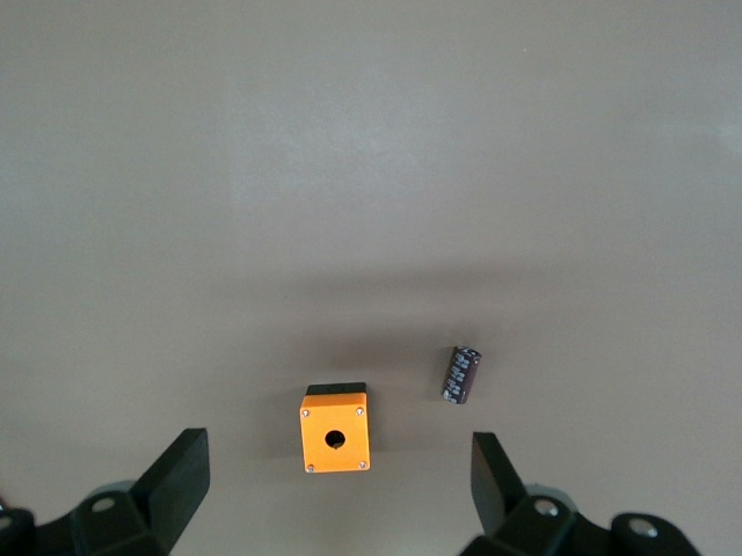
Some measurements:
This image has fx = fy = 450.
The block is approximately 7.4 cm in width.
